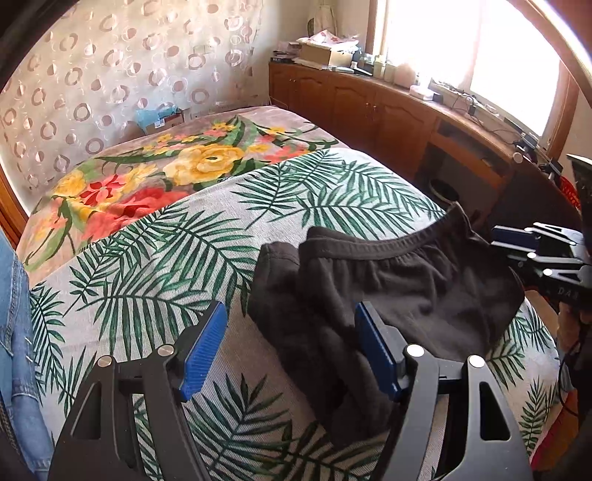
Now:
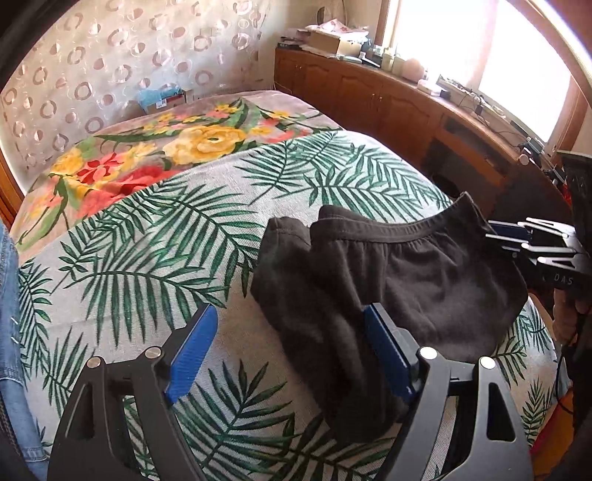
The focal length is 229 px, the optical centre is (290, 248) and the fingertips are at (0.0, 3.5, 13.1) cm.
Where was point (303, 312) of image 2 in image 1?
[296, 329]
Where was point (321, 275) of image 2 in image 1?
[310, 293]
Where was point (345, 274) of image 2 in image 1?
[330, 291]
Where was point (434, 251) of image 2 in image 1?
[422, 264]
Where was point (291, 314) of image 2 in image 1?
[285, 331]
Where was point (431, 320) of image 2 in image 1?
[418, 330]
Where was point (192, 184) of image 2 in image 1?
[192, 210]
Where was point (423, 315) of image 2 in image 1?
[410, 326]
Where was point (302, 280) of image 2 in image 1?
[294, 299]
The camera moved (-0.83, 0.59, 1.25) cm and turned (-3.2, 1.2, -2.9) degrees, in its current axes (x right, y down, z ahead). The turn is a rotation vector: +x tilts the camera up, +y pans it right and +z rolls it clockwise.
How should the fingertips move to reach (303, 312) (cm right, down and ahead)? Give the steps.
Match in image 1: (296, 329)
Lens distortion: small
Without the rotation = (296, 329) rotated by (3.2, -1.2, 2.9) degrees = (287, 315)
Parallax in x = 287 - 303 = -16 px
Pixels from centre = 287 - 290 = -3 px
Depth = (focal length * move right - pixels from centre * move ahead) / parallax = (229 * (-0.83) - (-3) * 1.25) / (-16) = (-190.07 - (-3.75)) / (-16) = -186.32 / (-16) = 11.6 cm
Right of the camera = (x - centre x) * depth / focal length = (303 - 290) * 11.6 / 229 = 0.7 cm
Down from the camera = (y - centre y) * depth / focal length = (312 - 248) * 11.6 / 229 = 3.2 cm
From the fingertips = (right, down, depth) - fingertips = (0.7, 3.2, 11.6) - (0.0, 3.5, 13.1) = (0.7, -0.3, -1.5) cm
Between the fingers? yes
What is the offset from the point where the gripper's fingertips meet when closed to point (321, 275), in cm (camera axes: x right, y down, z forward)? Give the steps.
Match in image 1: (310, 293)
Lens distortion: small
Without the rotation = (310, 293) rotated by (3.2, -1.2, 2.9) degrees = (303, 281)
Parallax in x = 303 - 321 = -18 px
Pixels from centre = 303 - 290 = 13 px
Depth = (focal length * move right - pixels from centre * move ahead) / parallax = (229 * (-0.83) - 13 * 1.25) / (-18) = (-190.07 - 16.25) / (-18) = -206.32 / (-18) = 11.5 cm
Right of the camera = (x - centre x) * depth / focal length = (321 - 290) * 11.5 / 229 = 1.6 cm
Down from the camera = (y - centre y) * depth / focal length = (275 - 248) * 11.5 / 229 = 1.4 cm
From the fingertips = (right, down, depth) - fingertips = (1.6, 1.4, 11.5) - (0.0, 3.5, 13.1) = (1.6, -2.1, -1.6) cm
Between the fingers? no
